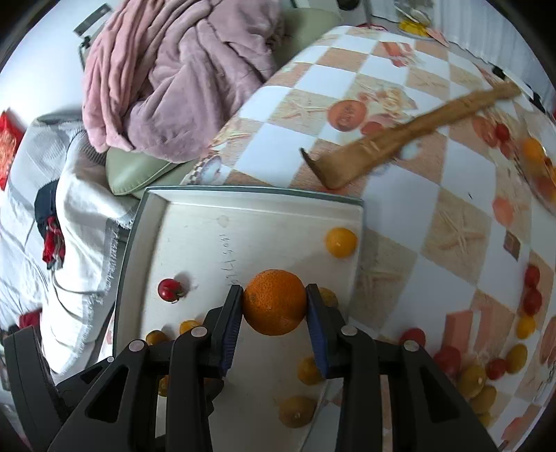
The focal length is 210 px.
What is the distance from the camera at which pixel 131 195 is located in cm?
57.5

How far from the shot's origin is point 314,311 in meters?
0.09

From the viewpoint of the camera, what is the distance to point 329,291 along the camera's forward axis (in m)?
0.14

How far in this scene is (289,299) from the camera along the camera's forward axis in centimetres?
10.5

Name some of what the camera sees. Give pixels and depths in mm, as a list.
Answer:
- pink plush blanket [181, 70]: 332 mm
- green cushion [139, 174]: 507 mm
- checkered cloth [400, 195]: 150 mm

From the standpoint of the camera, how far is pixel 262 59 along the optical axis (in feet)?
1.14

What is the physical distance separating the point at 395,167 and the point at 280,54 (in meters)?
0.55

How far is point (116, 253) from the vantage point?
2.047 feet

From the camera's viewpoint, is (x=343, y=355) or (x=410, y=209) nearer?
(x=343, y=355)

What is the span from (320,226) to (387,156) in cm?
8.9

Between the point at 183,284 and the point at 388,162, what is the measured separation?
0.22m

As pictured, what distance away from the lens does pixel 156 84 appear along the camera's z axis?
1.279 feet

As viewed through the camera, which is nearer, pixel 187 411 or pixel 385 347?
pixel 187 411

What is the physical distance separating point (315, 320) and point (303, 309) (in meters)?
0.02

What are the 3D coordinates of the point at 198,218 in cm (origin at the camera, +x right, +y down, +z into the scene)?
(-7.2, -1.8, 19.9)

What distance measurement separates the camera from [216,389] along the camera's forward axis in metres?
0.13

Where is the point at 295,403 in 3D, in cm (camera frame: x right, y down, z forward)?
(1.5, 11.5, 11.4)
